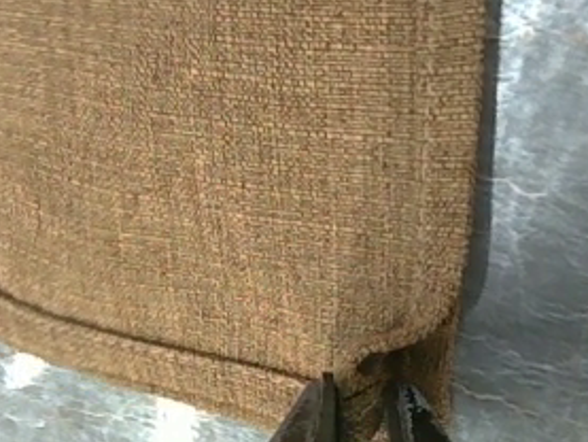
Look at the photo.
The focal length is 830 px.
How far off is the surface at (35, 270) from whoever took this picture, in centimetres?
About 19.3 cm.
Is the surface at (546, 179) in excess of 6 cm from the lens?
Yes.
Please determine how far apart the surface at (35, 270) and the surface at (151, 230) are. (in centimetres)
About 4.0 cm.
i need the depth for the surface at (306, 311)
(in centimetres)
About 15.4 cm.
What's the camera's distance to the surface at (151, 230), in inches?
About 6.6 in.
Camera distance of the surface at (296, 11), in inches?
About 5.2 in.
